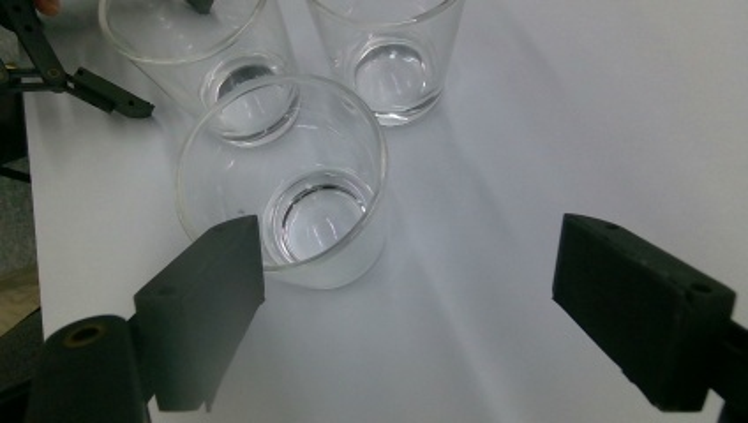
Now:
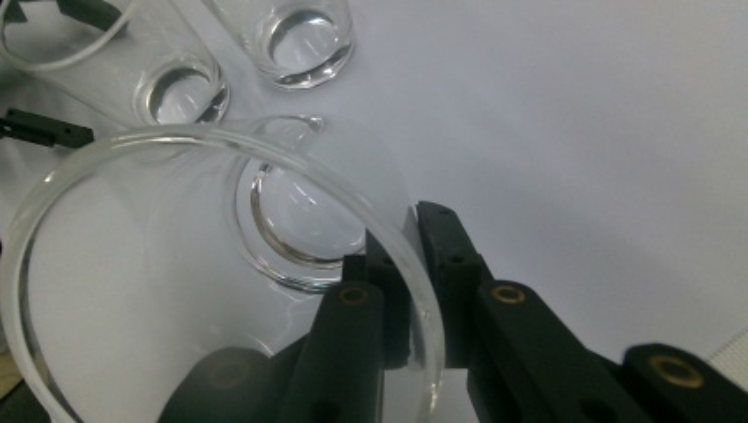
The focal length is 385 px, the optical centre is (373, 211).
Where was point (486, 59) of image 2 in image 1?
[568, 147]
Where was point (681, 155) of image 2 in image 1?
[739, 303]
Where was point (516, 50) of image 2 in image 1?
[599, 147]
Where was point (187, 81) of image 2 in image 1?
[261, 81]
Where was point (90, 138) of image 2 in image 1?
[149, 112]
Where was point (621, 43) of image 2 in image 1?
[704, 171]
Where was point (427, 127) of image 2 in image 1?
[495, 201]
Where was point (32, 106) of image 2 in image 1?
[94, 59]
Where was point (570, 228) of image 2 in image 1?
hidden
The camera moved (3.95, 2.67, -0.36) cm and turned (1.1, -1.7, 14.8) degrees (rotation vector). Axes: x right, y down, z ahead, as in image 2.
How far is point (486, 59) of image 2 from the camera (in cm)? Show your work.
In image 1: (568, 147)
Lens distortion: small
Corrected for the turn = (568, 147) rotated by (-1.1, 1.7, -14.8) degrees = (559, 104)
Shift in x = 559 - 486 = 73 px
Pixels from centre = 559 - 373 = 186 px
Depth = (focal length · move right - pixels from centre · move ahead) / shift = (385 · 3.95 - 186 · (-0.36)) / 73 = (1520.75 - (-66.96)) / 73 = 1587.71 / 73 = 21.7 cm
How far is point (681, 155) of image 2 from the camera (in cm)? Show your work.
In image 1: (739, 303)
Lens distortion: small
Corrected for the turn = (739, 303) rotated by (-1.1, 1.7, -14.8) degrees = (775, 212)
Shift in x = 775 - 681 = 94 px
Pixels from centre = 775 - 373 = 402 px
Depth = (focal length · move right - pixels from centre · move ahead) / shift = (385 · 3.95 - 402 · (-0.36)) / 94 = (1520.75 - (-144.72)) / 94 = 1665.47 / 94 = 17.7 cm
